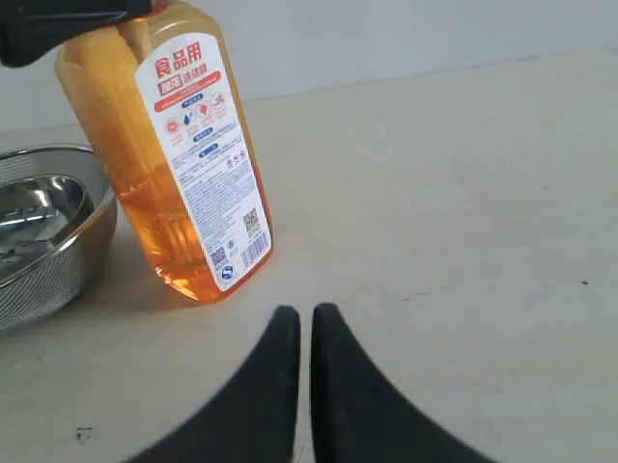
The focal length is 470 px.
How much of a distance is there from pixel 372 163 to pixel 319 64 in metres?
0.22

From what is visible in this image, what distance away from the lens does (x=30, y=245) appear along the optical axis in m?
0.41

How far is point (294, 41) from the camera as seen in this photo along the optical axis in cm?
61.3

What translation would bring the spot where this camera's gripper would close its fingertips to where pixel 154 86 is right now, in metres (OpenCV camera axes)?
(-0.085, -0.102, 0.147)

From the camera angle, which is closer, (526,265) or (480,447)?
(480,447)

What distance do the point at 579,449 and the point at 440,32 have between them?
0.51 m

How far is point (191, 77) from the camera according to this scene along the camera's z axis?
0.931 feet

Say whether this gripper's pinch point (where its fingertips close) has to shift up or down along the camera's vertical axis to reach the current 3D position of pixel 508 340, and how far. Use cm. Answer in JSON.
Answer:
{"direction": "down", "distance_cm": 4.6}

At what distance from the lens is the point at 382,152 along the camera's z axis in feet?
1.61

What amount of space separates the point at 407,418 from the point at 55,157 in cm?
45.9

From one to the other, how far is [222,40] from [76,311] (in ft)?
0.76

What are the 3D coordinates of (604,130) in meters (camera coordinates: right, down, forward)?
(0.285, -0.078, 0.461)

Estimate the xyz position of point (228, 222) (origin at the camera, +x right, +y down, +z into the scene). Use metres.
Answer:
(-0.057, 0.008, 0.340)

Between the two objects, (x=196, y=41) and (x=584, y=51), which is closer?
(x=196, y=41)

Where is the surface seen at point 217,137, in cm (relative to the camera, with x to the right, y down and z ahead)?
(-5.9, -4.9, 31.4)

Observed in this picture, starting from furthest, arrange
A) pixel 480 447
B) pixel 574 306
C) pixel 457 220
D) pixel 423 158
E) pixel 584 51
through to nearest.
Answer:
pixel 584 51, pixel 423 158, pixel 457 220, pixel 574 306, pixel 480 447

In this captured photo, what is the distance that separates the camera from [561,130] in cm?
47.3

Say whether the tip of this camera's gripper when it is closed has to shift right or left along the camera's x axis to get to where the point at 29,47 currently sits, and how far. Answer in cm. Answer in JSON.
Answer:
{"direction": "left", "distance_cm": 13.2}

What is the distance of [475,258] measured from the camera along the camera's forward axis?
34.9 cm

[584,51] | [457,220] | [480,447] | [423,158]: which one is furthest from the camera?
[584,51]

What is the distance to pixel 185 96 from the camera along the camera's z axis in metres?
0.28

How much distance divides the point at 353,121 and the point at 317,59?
12.1cm

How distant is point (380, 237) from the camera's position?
0.38m

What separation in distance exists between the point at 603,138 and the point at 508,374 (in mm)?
292

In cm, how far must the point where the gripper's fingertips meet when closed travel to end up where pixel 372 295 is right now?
22.1

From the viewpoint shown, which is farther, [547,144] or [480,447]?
[547,144]

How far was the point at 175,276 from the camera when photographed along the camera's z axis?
0.34m
